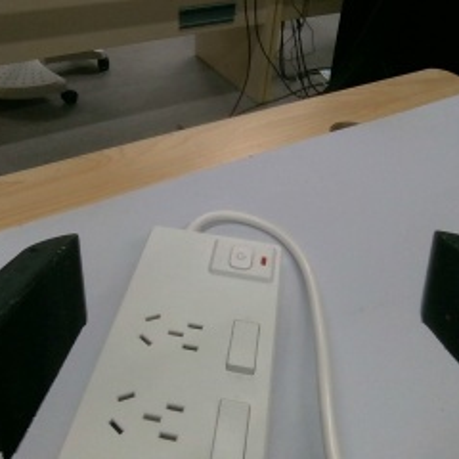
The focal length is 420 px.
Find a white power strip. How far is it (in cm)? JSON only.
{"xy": [176, 402], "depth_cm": 19.0}
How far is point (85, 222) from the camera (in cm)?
30.7
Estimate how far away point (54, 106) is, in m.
1.707
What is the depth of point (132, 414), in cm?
18.5
